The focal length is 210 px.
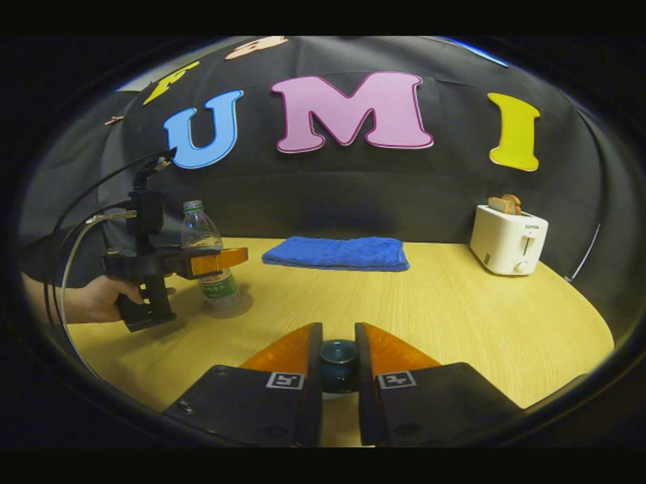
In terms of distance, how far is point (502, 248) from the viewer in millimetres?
295

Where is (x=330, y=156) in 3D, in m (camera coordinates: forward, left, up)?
(0.459, -0.015, 0.241)

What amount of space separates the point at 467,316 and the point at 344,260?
0.290m

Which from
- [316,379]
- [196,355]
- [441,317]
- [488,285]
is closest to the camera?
[316,379]

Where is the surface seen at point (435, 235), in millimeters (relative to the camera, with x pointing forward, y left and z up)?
(520, -319, 27)

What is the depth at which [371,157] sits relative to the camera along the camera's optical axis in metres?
0.439

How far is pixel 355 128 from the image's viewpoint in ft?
1.291

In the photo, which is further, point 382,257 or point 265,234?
point 265,234

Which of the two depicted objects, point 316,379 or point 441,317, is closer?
point 316,379

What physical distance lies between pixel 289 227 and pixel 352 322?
0.416 meters

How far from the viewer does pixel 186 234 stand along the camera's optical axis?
0.256 metres

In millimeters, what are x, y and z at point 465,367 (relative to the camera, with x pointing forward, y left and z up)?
(53, -62, -61)

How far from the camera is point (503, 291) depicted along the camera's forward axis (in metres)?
0.269

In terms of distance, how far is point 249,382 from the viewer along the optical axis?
5.6 centimetres

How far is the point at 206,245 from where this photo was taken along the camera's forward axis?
27.0 cm

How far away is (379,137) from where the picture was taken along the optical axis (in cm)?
39.8

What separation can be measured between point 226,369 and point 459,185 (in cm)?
57.7

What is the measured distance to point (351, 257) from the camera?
1.513 feet

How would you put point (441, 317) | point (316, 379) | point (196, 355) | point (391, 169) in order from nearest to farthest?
1. point (316, 379)
2. point (196, 355)
3. point (441, 317)
4. point (391, 169)

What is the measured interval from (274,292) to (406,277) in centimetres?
26.4

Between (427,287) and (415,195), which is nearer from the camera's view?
(427,287)

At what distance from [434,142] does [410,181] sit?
0.141 metres

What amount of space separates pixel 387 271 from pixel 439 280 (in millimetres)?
117
